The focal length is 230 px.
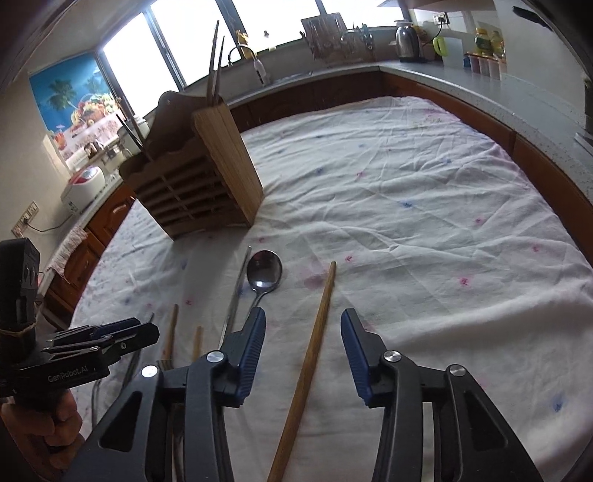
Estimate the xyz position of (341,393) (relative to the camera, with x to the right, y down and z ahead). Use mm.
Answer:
(25, 84, 118)

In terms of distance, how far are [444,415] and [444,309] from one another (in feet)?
0.297

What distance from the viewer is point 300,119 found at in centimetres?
43.2

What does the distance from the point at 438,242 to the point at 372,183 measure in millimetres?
106

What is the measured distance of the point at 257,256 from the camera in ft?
0.640

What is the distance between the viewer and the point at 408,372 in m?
0.067

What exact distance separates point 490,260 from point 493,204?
0.074 m

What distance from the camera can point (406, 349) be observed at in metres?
0.122

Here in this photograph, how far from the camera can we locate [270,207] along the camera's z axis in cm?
26.7

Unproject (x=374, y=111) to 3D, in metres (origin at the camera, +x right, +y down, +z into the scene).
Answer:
(0.149, -0.289, 0.381)

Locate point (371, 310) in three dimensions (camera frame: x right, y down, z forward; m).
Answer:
(0.048, 0.038, 0.148)

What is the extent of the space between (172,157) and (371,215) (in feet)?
0.681

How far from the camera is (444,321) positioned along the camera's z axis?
123 millimetres

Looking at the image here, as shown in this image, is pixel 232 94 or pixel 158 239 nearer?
pixel 158 239

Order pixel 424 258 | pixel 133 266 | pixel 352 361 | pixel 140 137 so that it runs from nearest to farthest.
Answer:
1. pixel 352 361
2. pixel 424 258
3. pixel 140 137
4. pixel 133 266

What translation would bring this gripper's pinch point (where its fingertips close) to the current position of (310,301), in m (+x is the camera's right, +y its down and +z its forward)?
(0.006, -0.002, 0.039)

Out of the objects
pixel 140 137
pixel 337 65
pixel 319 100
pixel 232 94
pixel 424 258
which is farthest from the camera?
pixel 232 94

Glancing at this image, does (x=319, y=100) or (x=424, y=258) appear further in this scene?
(x=319, y=100)

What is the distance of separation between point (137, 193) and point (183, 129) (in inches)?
3.99

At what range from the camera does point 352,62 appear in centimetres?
104.4

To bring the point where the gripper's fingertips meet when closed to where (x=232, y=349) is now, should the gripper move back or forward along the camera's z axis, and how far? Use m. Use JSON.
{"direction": "back", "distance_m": 0.044}

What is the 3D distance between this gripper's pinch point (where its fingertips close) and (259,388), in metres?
0.062

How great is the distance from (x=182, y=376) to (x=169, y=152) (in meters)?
0.213

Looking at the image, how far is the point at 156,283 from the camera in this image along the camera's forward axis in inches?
9.56

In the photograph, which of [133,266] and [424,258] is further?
[133,266]

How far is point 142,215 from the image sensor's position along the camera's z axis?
1.389 ft

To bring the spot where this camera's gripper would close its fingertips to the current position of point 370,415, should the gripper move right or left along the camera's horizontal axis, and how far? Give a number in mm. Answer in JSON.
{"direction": "right", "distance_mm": 39}
